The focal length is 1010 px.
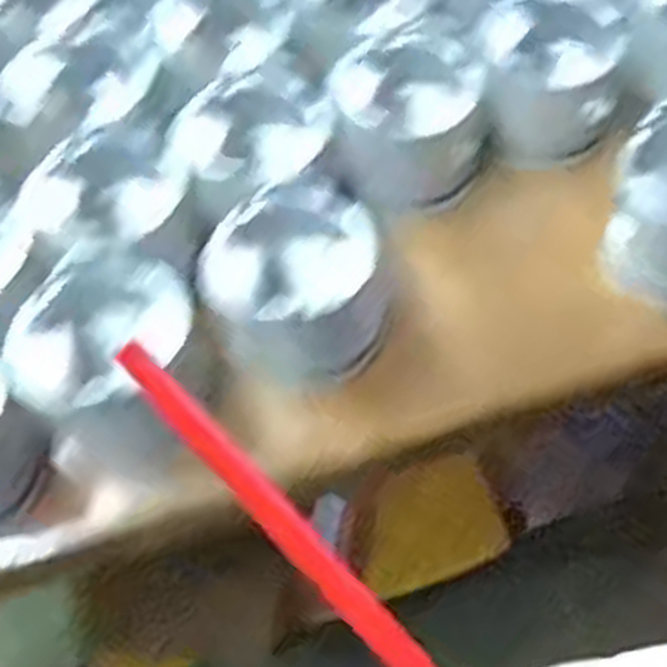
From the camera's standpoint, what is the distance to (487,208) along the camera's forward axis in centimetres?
66.8

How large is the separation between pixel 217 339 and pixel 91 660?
63.9 cm

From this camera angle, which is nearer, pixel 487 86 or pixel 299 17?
pixel 487 86

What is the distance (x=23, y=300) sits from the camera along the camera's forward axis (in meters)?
0.568

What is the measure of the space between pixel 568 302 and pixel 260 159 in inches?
8.60

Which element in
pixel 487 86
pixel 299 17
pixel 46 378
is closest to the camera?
pixel 46 378

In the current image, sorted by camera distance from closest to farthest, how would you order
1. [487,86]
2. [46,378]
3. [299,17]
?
[46,378] → [487,86] → [299,17]

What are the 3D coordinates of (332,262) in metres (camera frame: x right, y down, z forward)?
(0.000, -0.039, 0.560)

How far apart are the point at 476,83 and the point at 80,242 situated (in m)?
0.251

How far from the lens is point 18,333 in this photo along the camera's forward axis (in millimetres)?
562

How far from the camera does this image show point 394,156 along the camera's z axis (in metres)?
0.639

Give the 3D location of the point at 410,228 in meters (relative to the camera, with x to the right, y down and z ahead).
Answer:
(0.050, -0.067, 0.647)

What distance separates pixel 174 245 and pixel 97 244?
0.192 feet

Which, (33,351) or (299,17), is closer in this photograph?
(33,351)

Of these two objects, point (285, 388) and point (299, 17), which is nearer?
point (285, 388)

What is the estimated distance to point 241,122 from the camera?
0.642 metres

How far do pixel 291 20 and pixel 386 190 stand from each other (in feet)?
0.424

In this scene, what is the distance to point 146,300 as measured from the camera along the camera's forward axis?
0.580m

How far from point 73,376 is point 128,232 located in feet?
0.340

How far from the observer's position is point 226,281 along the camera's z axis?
1.957 feet

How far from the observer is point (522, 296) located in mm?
658

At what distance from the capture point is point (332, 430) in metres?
0.599

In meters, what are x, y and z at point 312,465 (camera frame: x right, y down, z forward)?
(-0.012, 0.078, 0.591)
